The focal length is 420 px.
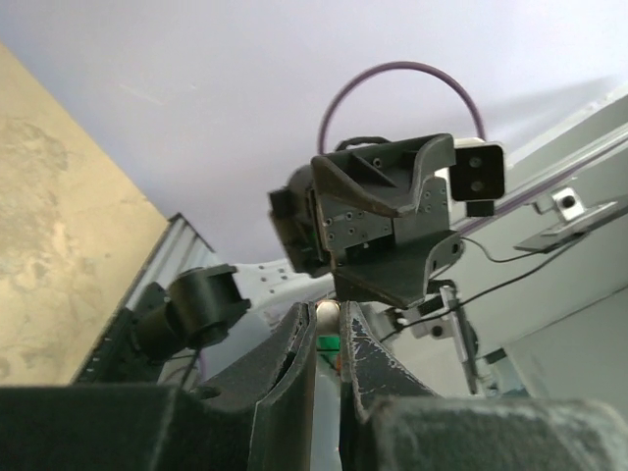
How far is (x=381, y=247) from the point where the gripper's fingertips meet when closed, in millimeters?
137

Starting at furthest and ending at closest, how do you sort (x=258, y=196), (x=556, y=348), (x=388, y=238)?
(x=556, y=348)
(x=258, y=196)
(x=388, y=238)

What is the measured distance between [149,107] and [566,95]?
75.2 cm

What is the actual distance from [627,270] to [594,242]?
0.432m

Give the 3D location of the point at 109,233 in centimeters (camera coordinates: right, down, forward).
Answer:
(-28.8, -0.3, 62.0)

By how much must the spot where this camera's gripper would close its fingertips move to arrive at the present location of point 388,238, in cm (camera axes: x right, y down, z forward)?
(4.4, -2.4, 13.1)

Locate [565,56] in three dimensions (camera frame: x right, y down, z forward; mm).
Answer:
(456, -325, 725)

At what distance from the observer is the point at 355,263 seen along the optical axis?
0.258m

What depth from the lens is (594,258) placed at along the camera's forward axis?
8.669 feet

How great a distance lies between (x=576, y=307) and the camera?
2.877 metres

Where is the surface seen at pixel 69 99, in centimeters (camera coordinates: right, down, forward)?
(-37.9, -21.1, 68.7)

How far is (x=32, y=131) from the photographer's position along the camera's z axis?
592mm

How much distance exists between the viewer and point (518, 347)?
295.0cm

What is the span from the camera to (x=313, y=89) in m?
0.707

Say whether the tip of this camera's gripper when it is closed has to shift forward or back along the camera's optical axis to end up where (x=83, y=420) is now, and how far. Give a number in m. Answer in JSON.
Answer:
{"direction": "back", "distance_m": 0.115}

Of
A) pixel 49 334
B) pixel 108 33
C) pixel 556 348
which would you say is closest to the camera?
pixel 49 334

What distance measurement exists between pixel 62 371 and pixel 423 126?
66.2cm

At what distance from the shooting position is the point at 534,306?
111.49 inches

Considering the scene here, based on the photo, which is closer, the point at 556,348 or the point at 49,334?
the point at 49,334

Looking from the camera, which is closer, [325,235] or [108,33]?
[325,235]

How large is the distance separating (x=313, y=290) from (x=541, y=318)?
9.481 feet

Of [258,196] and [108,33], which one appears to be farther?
[258,196]

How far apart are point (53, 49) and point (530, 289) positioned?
2868 millimetres

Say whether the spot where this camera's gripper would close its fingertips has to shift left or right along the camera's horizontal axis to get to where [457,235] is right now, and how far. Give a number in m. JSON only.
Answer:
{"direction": "right", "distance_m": 0.095}

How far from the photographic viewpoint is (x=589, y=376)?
101.43 inches

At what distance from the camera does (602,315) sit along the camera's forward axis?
9.119 feet

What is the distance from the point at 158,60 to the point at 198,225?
0.291 meters
